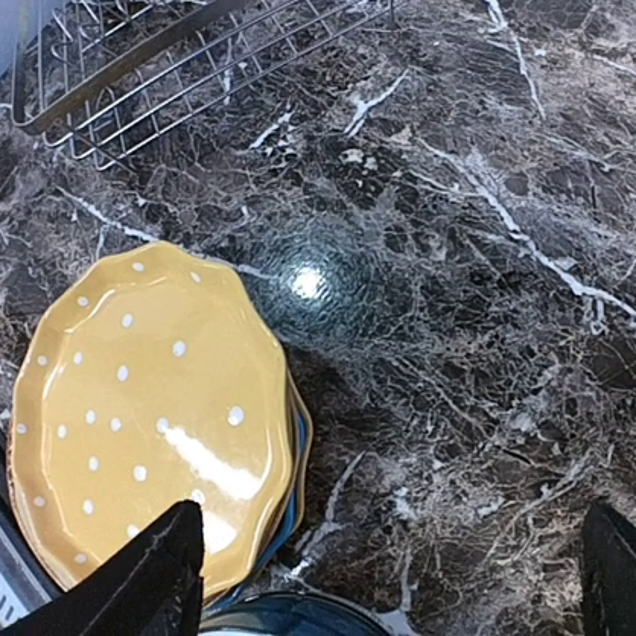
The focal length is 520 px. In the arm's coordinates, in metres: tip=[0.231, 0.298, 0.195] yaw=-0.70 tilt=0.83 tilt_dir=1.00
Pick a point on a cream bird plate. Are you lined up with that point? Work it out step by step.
Cream bird plate: pixel (149, 399)
Going straight down, the gripper lands at: (444, 492)
Error right in the picture ≈ -0.146 m
Error up in the picture ≈ 0.043 m
Picture right, in the arm's axes = (cos(yaw), sin(yaw)) = (cos(-0.70), sin(-0.70)) = (0.765, -0.644)
Picture up, in the arm's axes = (-sin(yaw), cos(yaw)) = (0.644, 0.765)
Move = error right × picture right + error up × picture up = -0.146 × (0.765, -0.644) + 0.043 × (0.644, 0.765) = (-0.084, 0.127) m
New position = tip + move = (0.231, 0.298) + (-0.084, 0.127) = (0.147, 0.425) m
Distance to move = √((-0.084)² + 0.127²) = 0.152 m
Lined up (within 0.02 m)? 0.152 ≥ 0.02, so no
